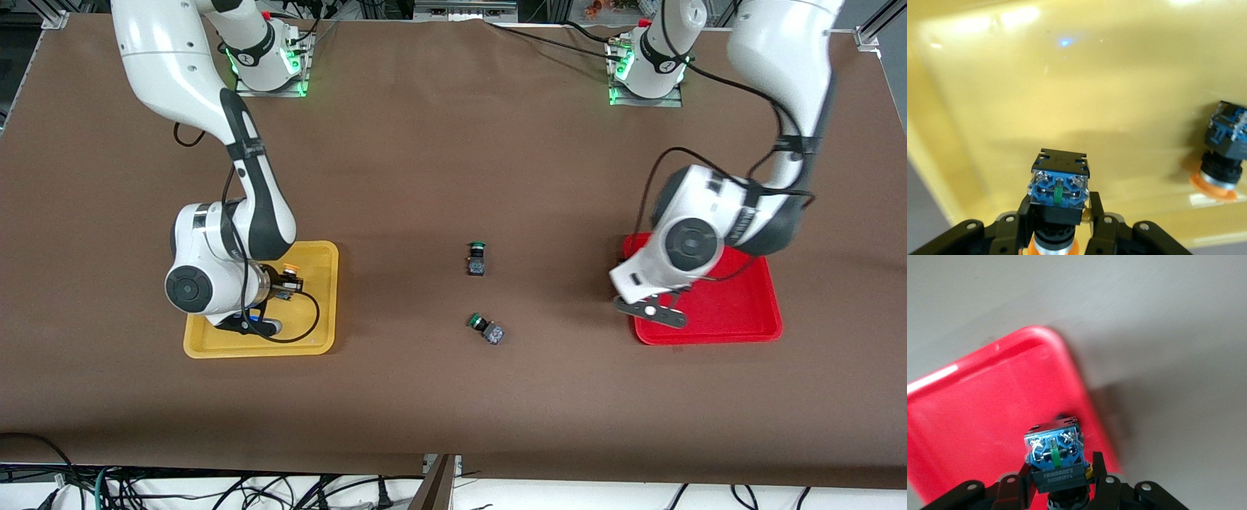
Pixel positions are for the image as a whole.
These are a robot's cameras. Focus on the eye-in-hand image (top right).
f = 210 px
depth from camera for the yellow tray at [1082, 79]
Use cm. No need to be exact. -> approx. 16 cm
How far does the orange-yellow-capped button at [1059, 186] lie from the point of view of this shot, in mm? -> approx. 124 mm
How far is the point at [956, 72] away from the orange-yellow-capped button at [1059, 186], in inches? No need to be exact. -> approx. 5 in
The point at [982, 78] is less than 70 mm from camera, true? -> no
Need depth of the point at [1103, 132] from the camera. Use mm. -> approx. 183 mm
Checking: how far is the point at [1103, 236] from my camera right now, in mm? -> approx. 100 mm
